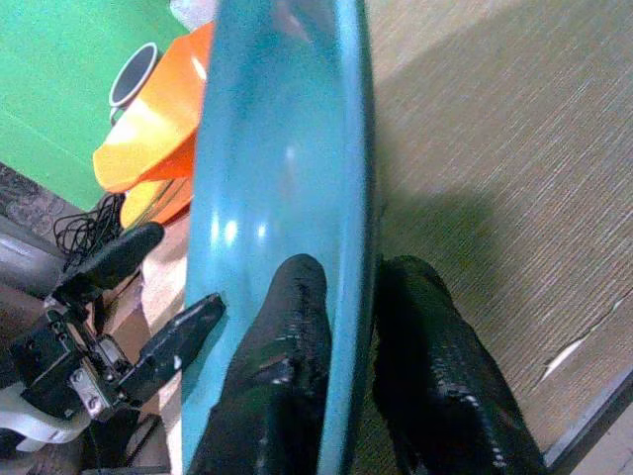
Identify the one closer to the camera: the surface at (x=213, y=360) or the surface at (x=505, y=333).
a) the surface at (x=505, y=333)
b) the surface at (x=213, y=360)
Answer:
a
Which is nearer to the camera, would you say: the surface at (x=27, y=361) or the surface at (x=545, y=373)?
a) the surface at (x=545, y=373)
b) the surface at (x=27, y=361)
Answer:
a
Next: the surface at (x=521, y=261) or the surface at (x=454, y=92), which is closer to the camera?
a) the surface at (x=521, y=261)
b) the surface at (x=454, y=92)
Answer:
a
